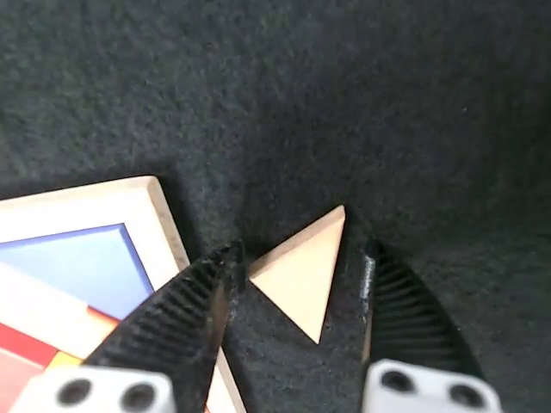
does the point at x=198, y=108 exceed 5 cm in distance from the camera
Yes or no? yes
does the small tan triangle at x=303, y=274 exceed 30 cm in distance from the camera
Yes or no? no
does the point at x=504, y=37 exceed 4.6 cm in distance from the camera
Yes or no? yes
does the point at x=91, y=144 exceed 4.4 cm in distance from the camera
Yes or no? yes
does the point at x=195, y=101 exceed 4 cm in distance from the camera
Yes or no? yes
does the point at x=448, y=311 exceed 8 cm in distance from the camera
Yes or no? yes
